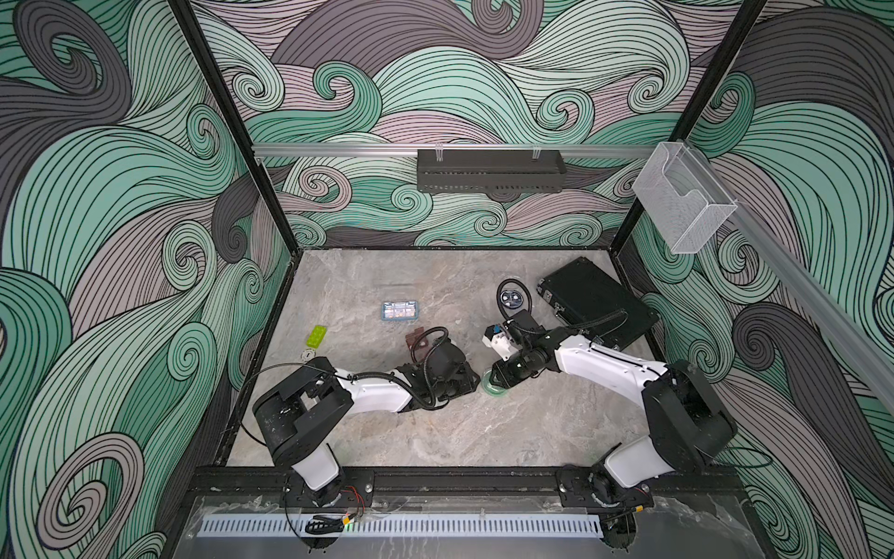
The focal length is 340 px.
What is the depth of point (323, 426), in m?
0.454
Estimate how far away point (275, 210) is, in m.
1.122
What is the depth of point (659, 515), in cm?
71.8
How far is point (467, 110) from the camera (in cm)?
90.2
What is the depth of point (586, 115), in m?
0.914
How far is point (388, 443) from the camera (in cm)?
81.7
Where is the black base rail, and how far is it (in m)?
(202, 482), 0.767 m
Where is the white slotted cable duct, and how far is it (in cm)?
(555, 525), 71.0 cm
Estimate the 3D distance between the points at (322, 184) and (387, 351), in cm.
56.9
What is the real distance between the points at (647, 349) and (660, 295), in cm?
18.5
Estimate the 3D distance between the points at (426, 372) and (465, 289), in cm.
46.7
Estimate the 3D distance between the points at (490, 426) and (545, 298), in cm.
43.5
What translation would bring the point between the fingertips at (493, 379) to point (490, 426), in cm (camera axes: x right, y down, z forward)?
-1.3, 10.6, -3.2
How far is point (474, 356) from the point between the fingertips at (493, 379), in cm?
11.8
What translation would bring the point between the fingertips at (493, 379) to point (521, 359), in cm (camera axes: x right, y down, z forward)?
4.5, -8.0, -11.3
